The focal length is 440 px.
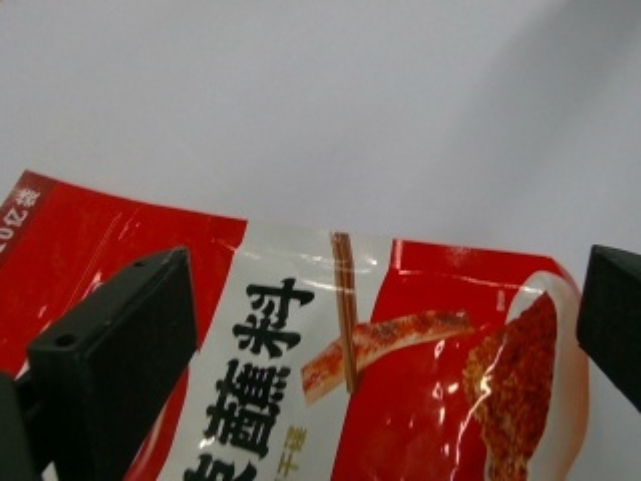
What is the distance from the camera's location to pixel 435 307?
5.10 inches

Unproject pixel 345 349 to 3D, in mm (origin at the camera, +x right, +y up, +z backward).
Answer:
(8, -32, -129)

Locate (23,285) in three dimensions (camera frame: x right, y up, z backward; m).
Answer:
(-0.113, -0.017, -0.168)

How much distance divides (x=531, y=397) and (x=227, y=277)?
10.5 centimetres

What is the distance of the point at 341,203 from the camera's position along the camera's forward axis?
17.1cm

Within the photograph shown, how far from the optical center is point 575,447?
0.378 ft

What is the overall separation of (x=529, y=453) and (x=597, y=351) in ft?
0.14

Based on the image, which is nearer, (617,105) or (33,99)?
(617,105)

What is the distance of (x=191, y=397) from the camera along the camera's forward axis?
141mm

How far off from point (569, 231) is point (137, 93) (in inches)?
8.38

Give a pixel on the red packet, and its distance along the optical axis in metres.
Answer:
(335,361), 0.128 metres

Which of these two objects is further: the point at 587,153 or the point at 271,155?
the point at 271,155

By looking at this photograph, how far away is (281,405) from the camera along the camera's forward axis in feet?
0.42

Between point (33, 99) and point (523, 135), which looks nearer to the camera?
point (523, 135)

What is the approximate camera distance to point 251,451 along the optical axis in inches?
4.91

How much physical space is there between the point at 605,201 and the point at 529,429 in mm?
88

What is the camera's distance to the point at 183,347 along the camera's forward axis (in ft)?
0.29

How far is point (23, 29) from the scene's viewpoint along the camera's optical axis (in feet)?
0.92
